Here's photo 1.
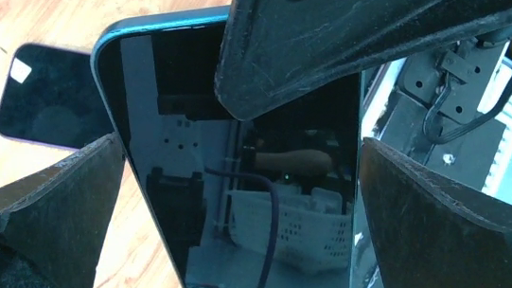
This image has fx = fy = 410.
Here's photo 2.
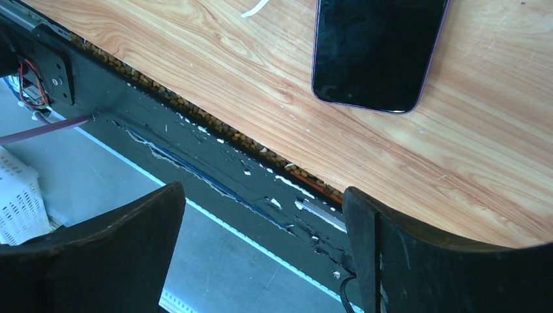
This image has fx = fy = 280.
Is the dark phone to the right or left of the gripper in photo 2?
Right
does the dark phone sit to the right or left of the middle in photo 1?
Left
